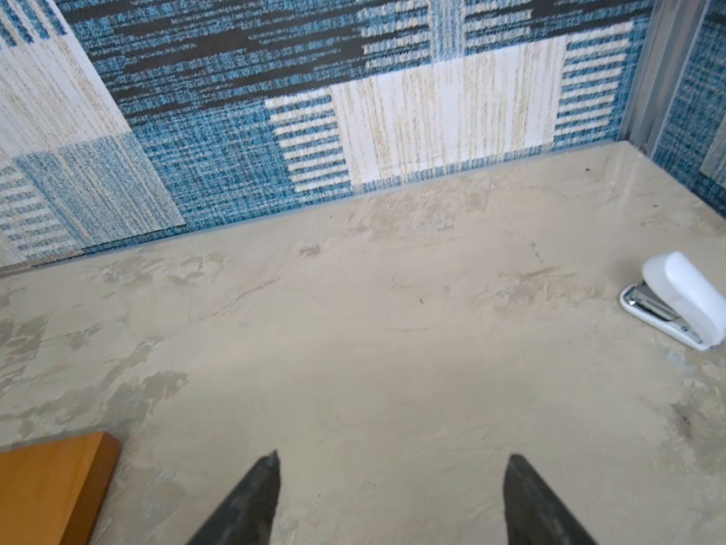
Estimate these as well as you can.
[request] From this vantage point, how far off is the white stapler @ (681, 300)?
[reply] 0.217 m.
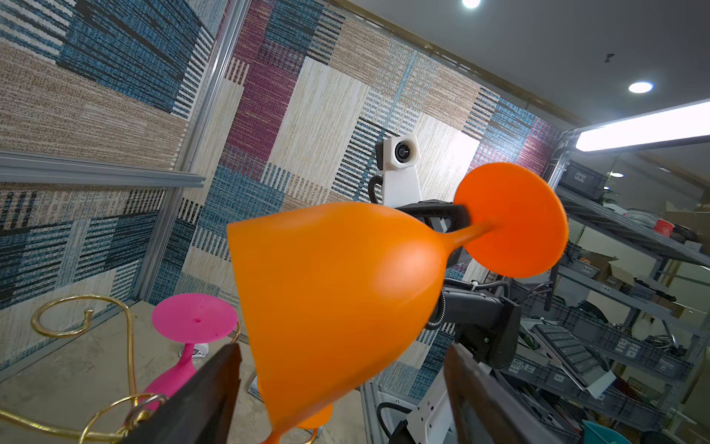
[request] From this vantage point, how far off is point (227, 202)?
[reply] 0.751 m.
